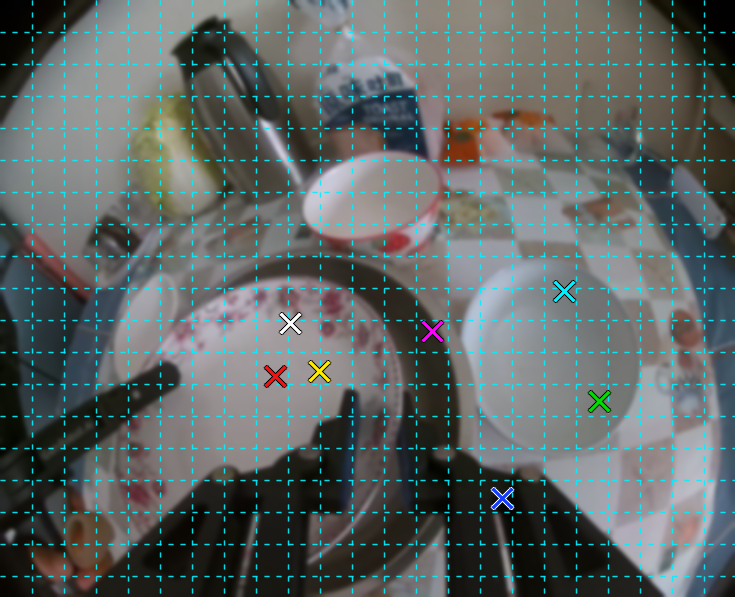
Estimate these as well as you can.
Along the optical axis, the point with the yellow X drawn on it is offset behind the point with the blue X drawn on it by 9.8 centimetres.
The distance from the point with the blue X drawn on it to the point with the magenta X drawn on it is 9.6 centimetres.
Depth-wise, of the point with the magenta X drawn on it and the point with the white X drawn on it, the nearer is the point with the magenta X drawn on it.
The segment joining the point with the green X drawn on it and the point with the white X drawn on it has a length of 20.0 centimetres.
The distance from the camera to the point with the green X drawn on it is 12.1 centimetres.
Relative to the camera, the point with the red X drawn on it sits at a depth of 16.7 centimetres.
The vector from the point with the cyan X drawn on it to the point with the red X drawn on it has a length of 19.1 centimetres.
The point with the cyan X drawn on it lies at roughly 14.9 centimetres from the camera.
